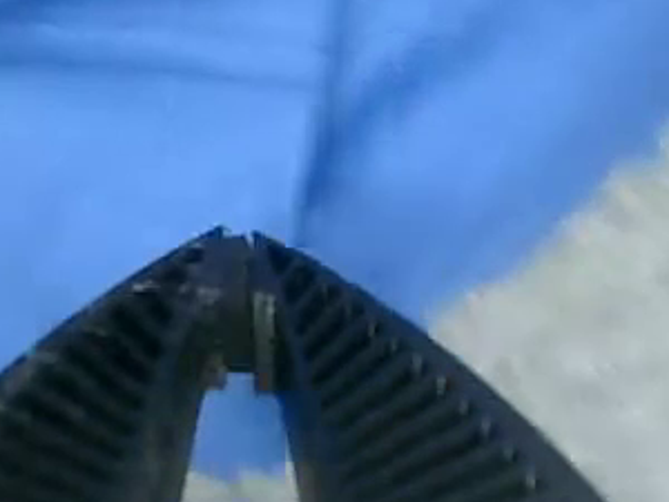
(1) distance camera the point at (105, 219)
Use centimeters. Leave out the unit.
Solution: 14.3
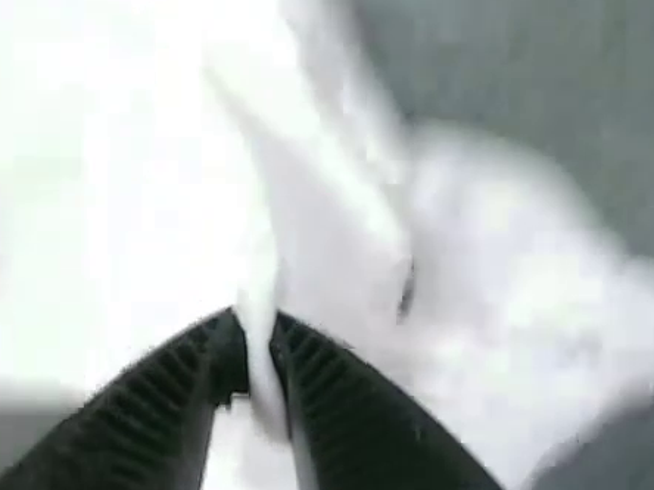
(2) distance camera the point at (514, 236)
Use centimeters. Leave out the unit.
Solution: 19.1
